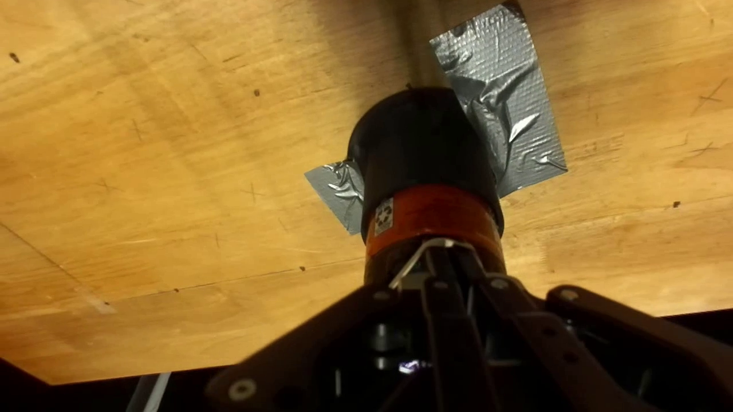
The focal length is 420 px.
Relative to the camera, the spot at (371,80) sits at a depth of 9.7 inches.
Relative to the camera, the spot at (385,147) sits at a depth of 9.4 inches.
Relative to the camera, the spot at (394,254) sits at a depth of 7.1 inches.
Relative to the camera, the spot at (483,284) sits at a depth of 5.1 inches.
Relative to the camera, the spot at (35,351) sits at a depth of 20.8 inches.
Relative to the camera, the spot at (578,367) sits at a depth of 3.3 inches.
